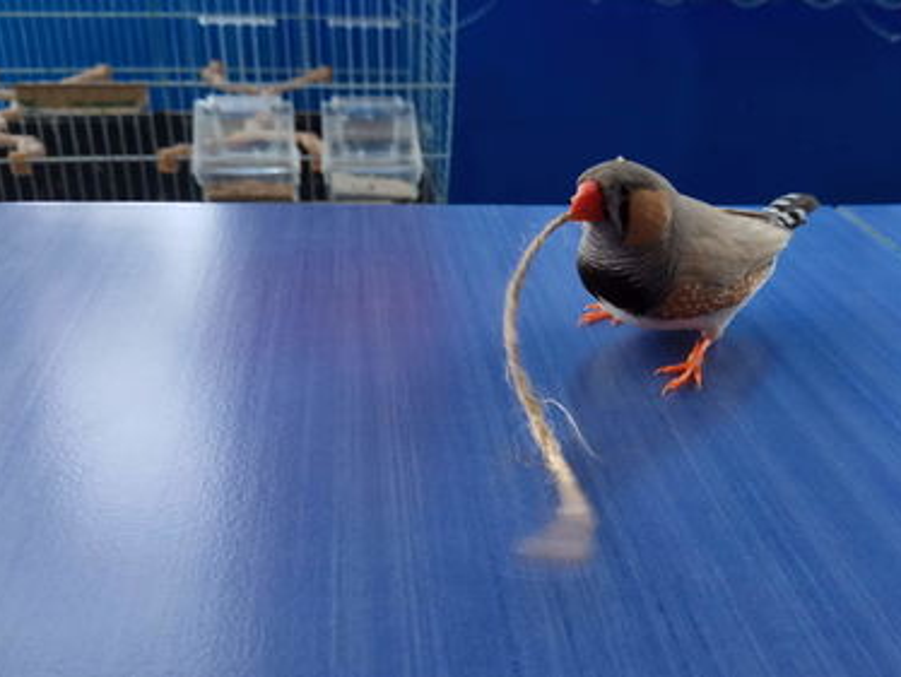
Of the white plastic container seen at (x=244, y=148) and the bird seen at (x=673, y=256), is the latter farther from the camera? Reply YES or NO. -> NO.
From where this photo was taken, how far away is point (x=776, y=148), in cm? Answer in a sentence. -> In this image, the depth of point (x=776, y=148) is roughly 121.4 cm.
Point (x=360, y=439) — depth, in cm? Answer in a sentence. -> In camera coordinates, point (x=360, y=439) has a depth of 47.3 cm.
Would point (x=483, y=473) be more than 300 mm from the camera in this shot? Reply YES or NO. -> YES.
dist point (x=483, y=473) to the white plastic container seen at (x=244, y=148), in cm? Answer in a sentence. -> The vector from point (x=483, y=473) to the white plastic container seen at (x=244, y=148) has a length of 65.8 cm.
